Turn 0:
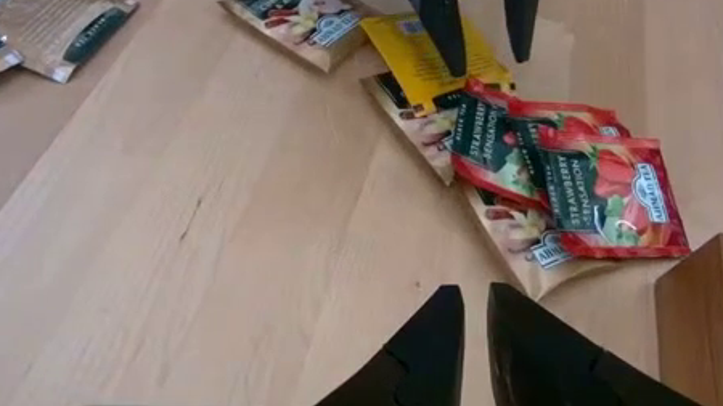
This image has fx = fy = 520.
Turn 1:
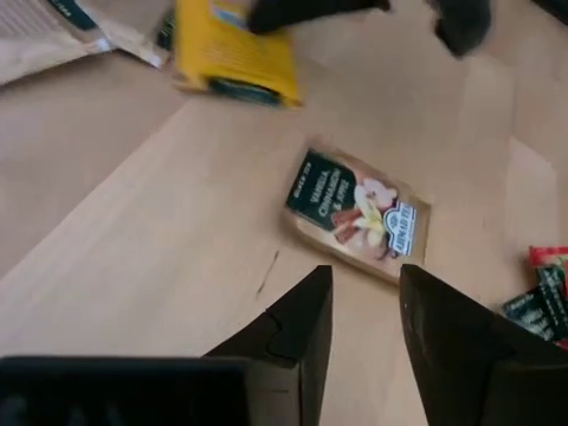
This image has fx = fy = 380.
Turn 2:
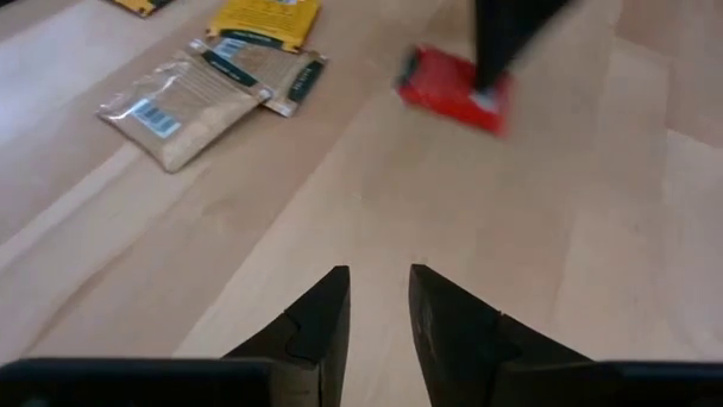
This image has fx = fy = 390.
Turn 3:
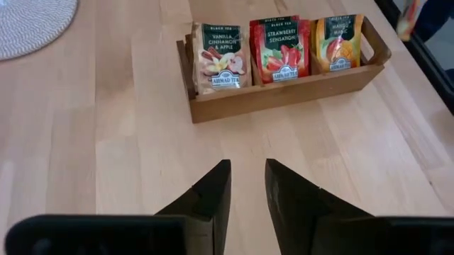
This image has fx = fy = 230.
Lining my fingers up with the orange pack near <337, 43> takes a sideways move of 4.8 inches right.
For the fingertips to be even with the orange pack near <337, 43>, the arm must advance 7.9 inches.
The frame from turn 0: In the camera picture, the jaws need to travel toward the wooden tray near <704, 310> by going down.
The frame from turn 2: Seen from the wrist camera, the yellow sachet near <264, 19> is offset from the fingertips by 2.6 inches left.
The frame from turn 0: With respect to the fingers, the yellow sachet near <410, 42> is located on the left.
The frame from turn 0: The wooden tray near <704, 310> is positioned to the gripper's right.
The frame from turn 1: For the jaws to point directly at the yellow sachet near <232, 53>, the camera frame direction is up.
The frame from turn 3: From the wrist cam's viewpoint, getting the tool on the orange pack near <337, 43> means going up.
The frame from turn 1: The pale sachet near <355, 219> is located 3.3 inches from the end effector's fingertips.
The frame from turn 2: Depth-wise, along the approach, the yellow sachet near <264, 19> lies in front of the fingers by 7.8 inches.
